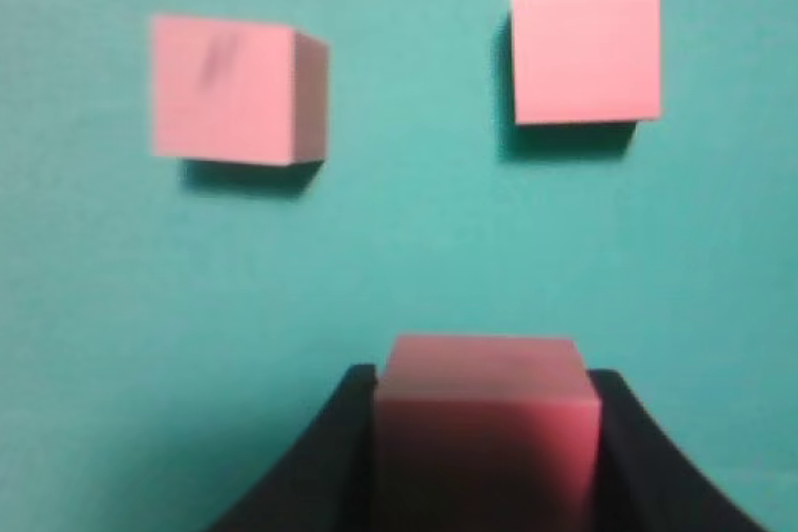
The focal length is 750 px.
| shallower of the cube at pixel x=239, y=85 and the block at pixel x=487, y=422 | block |
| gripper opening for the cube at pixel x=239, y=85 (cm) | 4 |
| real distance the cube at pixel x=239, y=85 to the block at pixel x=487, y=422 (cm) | 11 |
